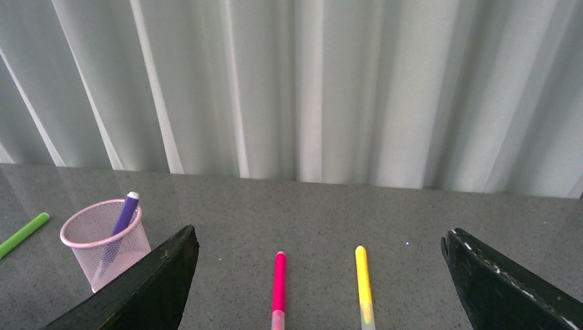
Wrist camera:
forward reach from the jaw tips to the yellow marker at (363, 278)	7.8 inches
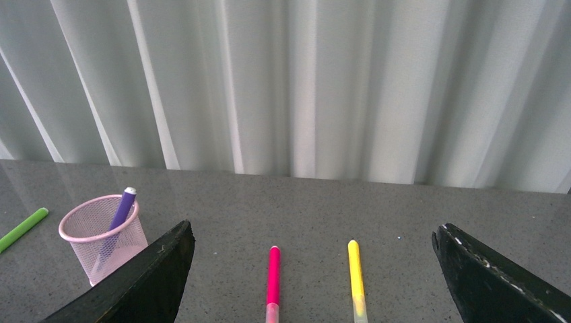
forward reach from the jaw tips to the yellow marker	7.4 inches
